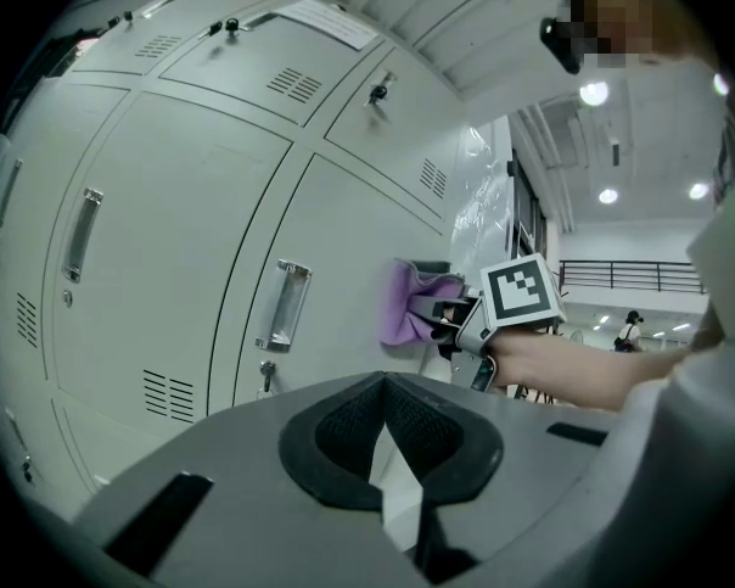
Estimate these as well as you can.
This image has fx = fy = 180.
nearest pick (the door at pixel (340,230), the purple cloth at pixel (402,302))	the door
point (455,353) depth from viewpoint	20 cm
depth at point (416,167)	28 cm
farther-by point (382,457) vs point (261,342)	12 cm
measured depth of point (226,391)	18 cm
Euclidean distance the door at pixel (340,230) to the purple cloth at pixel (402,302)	14 cm
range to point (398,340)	27 cm
